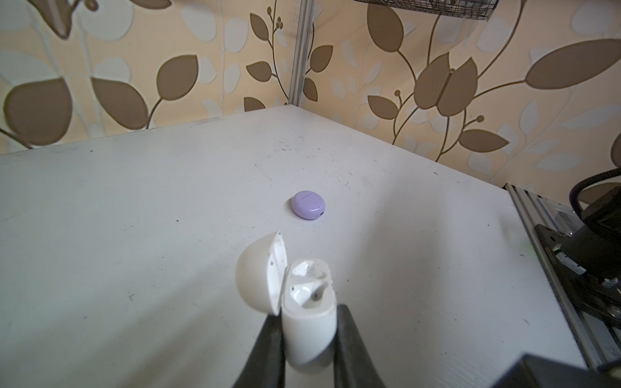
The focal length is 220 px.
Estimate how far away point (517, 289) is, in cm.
28.8
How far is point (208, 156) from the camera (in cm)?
39.5
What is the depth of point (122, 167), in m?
0.324
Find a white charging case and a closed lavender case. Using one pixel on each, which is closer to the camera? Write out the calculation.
White charging case: at (307, 330), depth ≈ 7.1 cm
Closed lavender case: at (309, 206), depth ≈ 30.7 cm
Depths: 7.1 < 30.7
Answer: white charging case
